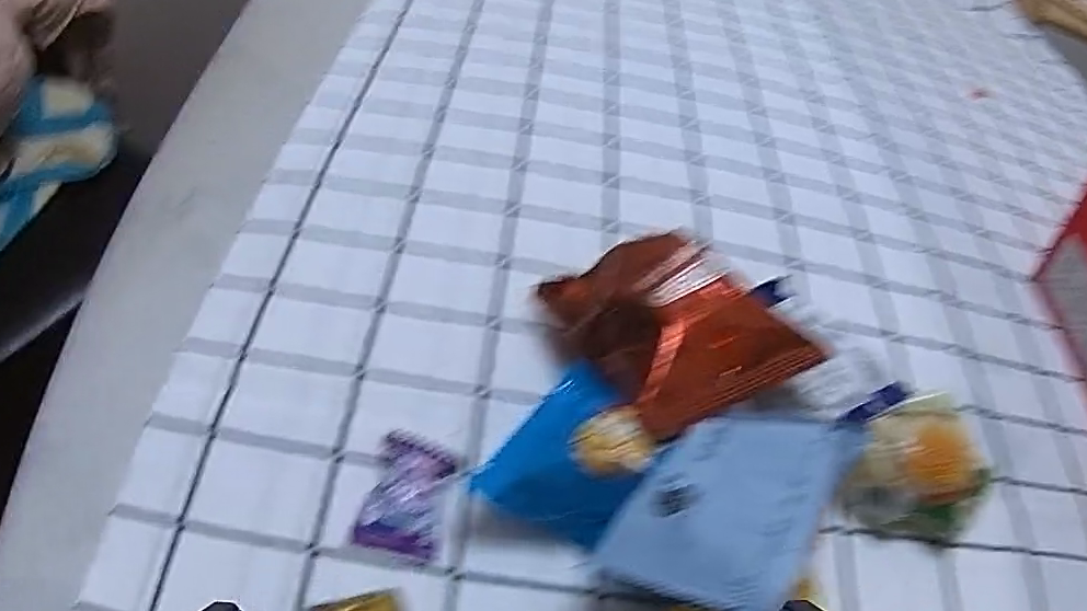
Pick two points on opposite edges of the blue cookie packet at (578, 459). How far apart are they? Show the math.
True size ≈ 5.1 cm
Opposite edges: (523, 521), (627, 405)
Size in the image = √((627 − 523)² + (521 − 405)²) = 156 px
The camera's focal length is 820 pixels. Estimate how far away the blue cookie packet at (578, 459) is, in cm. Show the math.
Depth = focal length × true size ÷ size in the image = 820 × 5.1 ÷ 156 = 26.8 cm
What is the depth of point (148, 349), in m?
0.306
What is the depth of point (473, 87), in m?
0.453
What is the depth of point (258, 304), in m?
0.327
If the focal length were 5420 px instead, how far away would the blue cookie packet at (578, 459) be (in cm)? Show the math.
Depth = focal length × true size ÷ size in the image = 5420 × 5.1 ÷ 156 = 177.2 cm
